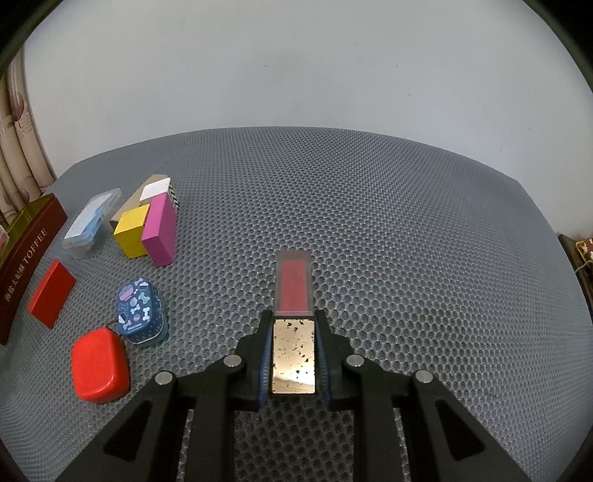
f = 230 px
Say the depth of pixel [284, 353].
Estimated at 0.099 m.
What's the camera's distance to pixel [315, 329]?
About 0.107 m from the camera.
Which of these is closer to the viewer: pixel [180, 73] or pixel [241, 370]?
Going with pixel [241, 370].
